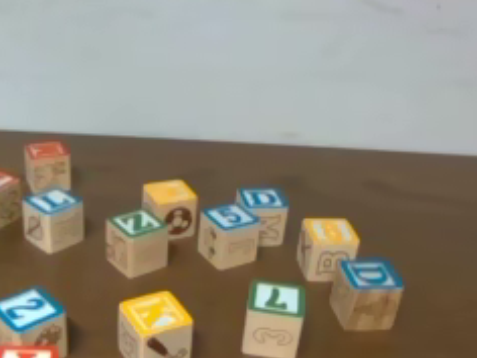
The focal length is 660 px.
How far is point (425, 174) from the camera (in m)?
0.567
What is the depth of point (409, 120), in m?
0.596
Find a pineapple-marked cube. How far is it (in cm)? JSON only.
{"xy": [53, 209], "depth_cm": 42.5}
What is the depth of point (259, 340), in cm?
35.5
